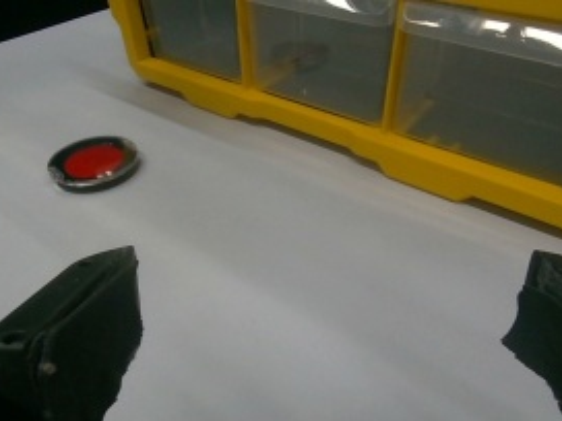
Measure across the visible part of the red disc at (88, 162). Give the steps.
True size ≈ 4.0 cm
Edges: (64, 169), (122, 154)
Apparent size = √((122 − 64)² + (169 − 154)²) = 60 px
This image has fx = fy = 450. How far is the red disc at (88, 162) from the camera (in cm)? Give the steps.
Depth = focal length × true size ÷ apparent size = 450 × 4.0 ÷ 60 = 30.0 cm
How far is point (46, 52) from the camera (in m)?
0.49
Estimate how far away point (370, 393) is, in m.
0.19
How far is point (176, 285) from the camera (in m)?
0.24
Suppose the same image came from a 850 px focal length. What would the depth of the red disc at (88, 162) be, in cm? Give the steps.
Depth = focal length × true size ÷ apparent size = 850 × 4.0 ÷ 60 = 56.7 cm
